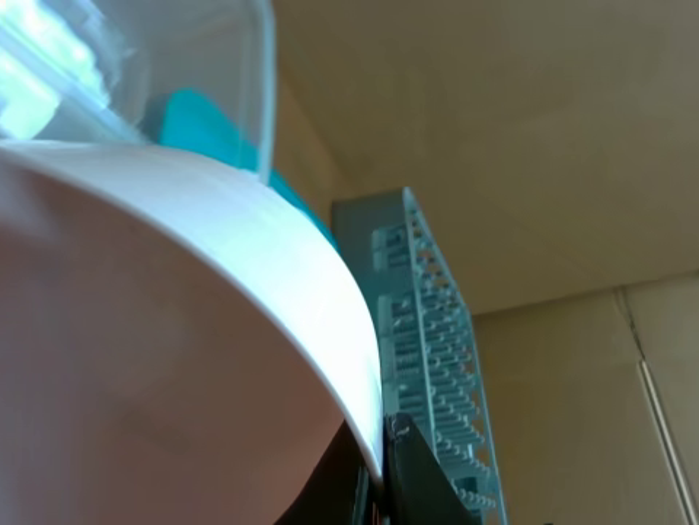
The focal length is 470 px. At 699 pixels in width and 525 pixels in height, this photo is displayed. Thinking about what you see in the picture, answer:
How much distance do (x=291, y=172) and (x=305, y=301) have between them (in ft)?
1.61

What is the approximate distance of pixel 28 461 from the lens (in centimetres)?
12.1

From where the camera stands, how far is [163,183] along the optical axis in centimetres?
8.0

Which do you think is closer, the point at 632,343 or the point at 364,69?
the point at 364,69

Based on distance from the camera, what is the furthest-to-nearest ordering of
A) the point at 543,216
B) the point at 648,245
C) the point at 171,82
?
the point at 648,245 > the point at 543,216 > the point at 171,82

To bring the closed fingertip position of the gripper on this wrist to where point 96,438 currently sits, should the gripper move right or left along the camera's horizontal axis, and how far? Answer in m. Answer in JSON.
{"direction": "left", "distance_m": 0.072}

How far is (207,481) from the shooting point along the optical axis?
4.99 inches

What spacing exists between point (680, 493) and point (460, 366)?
54.9 cm

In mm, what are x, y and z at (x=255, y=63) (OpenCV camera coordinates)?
(-59, -127, 305)

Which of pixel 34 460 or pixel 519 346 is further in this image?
pixel 519 346

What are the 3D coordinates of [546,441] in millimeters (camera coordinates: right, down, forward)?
(454, 411, 1057)

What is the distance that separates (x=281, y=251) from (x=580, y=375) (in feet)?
3.89

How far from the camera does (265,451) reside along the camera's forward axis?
12.5 cm

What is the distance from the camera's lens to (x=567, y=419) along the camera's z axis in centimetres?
106.3

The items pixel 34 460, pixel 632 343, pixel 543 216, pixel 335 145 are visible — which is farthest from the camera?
pixel 632 343

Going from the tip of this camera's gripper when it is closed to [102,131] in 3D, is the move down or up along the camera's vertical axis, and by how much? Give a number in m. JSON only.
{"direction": "up", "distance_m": 0.107}

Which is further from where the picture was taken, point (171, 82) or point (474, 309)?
point (474, 309)

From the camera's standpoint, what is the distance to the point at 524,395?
1.12 metres

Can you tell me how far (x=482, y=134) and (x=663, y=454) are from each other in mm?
816

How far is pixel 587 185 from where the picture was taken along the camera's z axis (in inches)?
31.37

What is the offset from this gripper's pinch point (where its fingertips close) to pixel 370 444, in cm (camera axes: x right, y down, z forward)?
(-0.2, -0.7, -2.4)

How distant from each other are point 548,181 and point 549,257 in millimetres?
265

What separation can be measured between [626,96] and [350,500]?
74.3cm

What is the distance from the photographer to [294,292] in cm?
7.9

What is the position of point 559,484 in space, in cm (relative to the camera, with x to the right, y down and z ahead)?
(46.4, 49.0, 100.8)

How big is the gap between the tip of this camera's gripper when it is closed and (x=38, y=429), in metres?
0.09

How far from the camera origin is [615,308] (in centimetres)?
112.9
